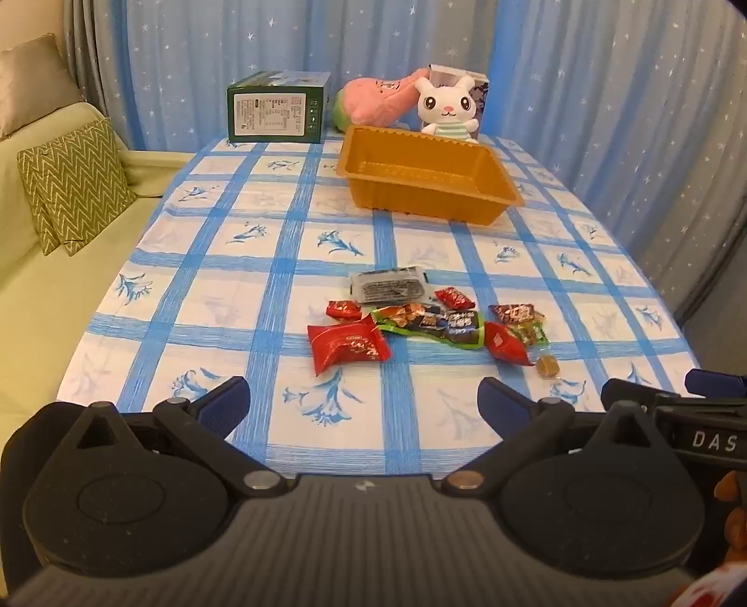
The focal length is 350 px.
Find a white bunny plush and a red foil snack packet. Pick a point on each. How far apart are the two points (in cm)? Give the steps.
White bunny plush: at (449, 108), depth ≈ 62.2 cm
Red foil snack packet: at (351, 342), depth ≈ 29.5 cm
Gap across the image ≈ 45.8 cm
Depth gap = 62.2 − 29.5 = 32.7 cm
Straight-line distance = √(gap across the image² + depth gap²) = √(45.8² + 32.7²) = 56.3 cm
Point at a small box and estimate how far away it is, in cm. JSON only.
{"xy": [271, 106], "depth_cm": 62.0}
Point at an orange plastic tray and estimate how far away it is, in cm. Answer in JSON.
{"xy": [416, 167], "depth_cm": 61.8}
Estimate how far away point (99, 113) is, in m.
0.930
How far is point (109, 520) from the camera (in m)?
0.038
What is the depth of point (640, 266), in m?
1.081
